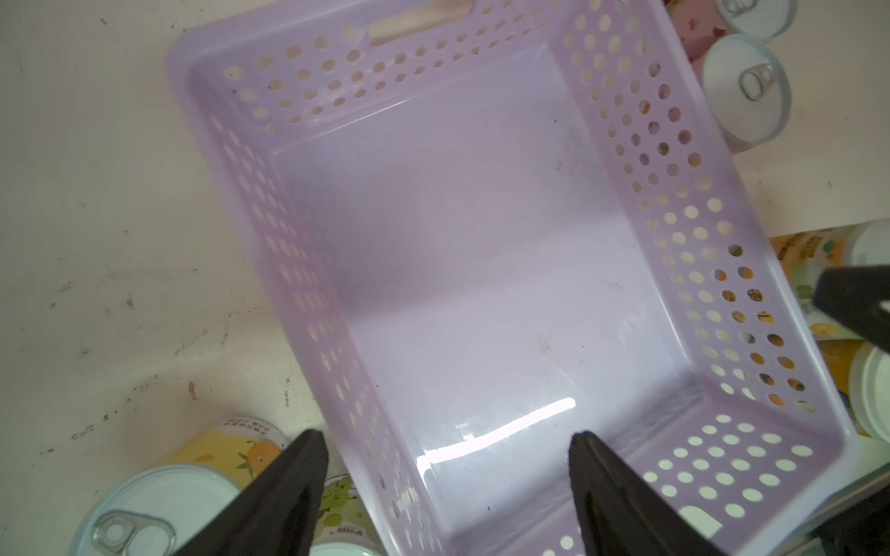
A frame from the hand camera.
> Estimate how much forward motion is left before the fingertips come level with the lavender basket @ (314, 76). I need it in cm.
14
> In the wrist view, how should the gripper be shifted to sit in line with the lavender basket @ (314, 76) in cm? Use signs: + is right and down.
(-7, -10)
